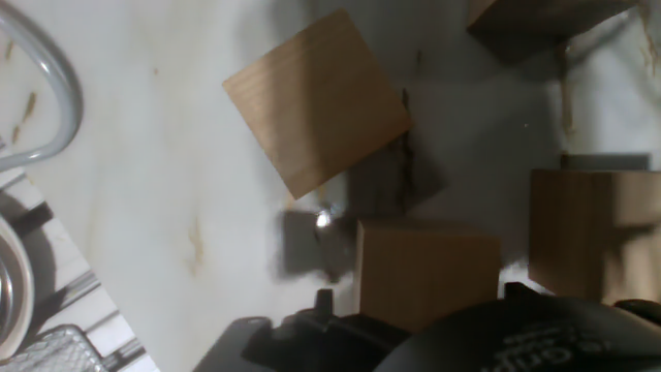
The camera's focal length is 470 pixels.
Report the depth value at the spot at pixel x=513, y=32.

Approximately 25.0 cm.

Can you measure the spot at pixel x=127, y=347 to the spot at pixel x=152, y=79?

Approximately 14.9 cm.

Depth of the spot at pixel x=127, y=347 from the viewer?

Approximately 26.2 cm.

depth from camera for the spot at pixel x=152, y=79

Approximately 25.2 cm.

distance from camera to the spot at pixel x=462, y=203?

Approximately 25.6 cm.

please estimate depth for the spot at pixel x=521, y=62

Approximately 25.2 cm.

